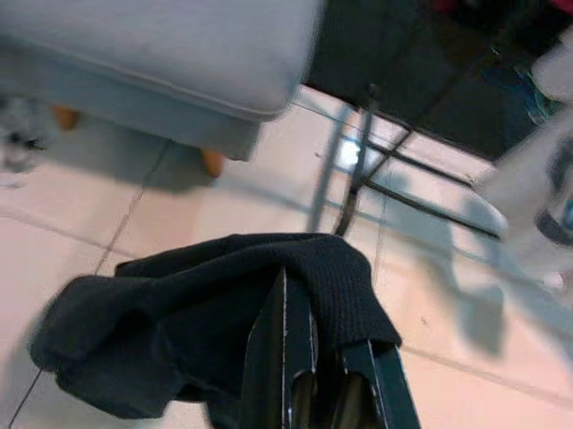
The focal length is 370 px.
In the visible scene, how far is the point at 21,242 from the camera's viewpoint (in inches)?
26.63

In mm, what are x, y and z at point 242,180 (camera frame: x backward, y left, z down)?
(-868, 110, -79)

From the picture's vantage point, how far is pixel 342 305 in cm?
7.7

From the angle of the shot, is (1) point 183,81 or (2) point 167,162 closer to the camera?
(1) point 183,81

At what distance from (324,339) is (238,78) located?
1.627 ft

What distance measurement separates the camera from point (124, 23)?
1.604 ft

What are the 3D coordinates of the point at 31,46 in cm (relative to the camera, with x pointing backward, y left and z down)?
(-46.0, 32.5, -21.3)

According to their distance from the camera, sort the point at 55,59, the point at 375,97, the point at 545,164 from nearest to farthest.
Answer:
the point at 55,59 < the point at 545,164 < the point at 375,97

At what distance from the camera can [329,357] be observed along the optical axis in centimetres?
7.0

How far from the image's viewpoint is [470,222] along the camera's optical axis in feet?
3.210

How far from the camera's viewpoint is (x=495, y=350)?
0.838 meters

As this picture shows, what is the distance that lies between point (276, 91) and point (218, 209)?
36.7 centimetres

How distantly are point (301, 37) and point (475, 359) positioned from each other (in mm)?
770

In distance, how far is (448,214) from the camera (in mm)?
969

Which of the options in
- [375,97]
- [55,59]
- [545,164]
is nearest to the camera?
[55,59]

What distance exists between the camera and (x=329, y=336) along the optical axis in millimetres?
72

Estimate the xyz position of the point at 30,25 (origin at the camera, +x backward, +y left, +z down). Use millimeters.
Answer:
(-453, 321, -236)

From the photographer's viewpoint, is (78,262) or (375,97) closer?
(78,262)

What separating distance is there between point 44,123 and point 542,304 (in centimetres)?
127.9

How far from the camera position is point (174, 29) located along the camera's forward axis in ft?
1.681

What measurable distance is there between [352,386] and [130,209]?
2.591 feet

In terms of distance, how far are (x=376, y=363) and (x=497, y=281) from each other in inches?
39.61

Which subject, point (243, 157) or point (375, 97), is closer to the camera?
point (243, 157)
